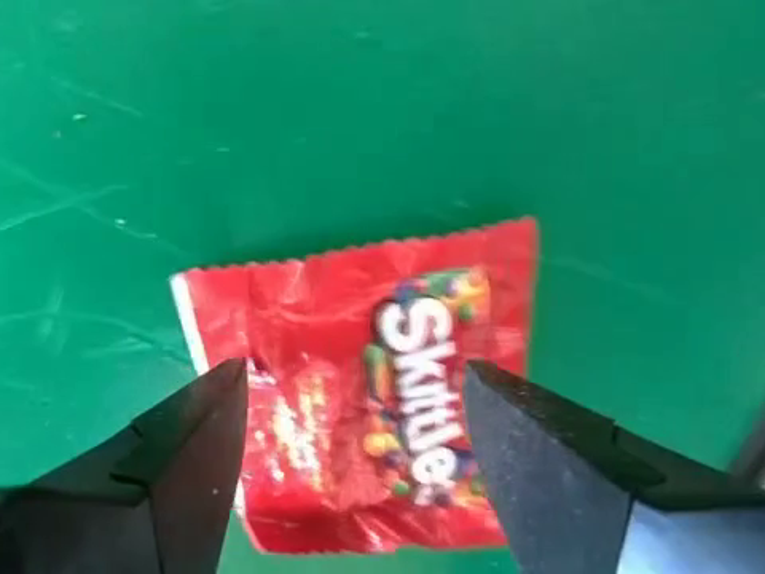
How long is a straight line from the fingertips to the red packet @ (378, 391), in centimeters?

0.6 centimeters

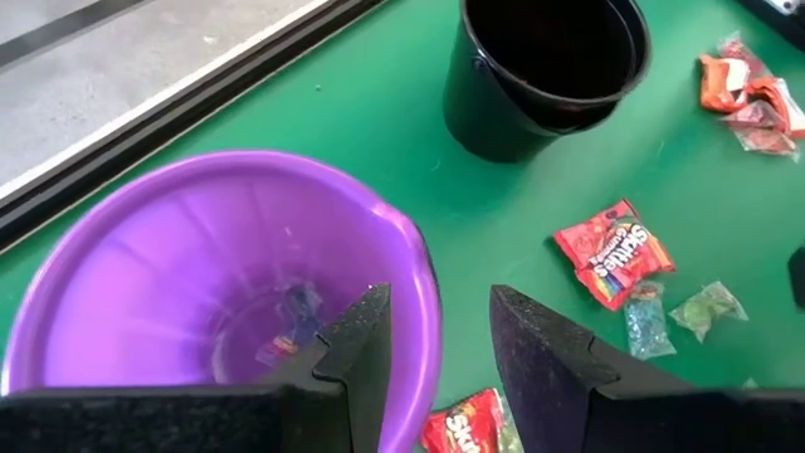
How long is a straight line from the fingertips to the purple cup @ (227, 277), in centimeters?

20.8 centimeters

